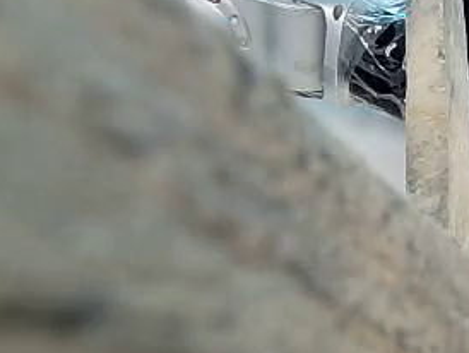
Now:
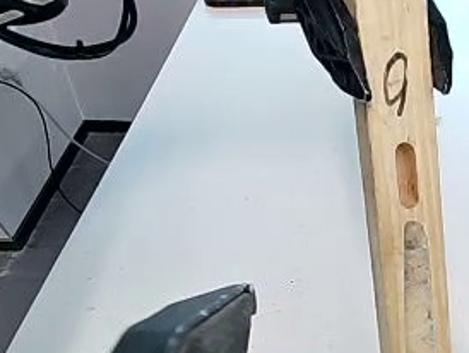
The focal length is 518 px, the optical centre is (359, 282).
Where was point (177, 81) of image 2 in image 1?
out of view
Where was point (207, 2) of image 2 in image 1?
out of view
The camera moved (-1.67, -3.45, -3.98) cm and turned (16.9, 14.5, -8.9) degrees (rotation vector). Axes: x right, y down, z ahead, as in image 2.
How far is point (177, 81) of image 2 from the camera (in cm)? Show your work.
Same point in image 1: out of view, so can't triangulate
Depth: about 61.7 cm
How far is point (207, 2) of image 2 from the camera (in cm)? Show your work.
Same point in image 1: out of view, so can't triangulate
Depth: about 78.7 cm
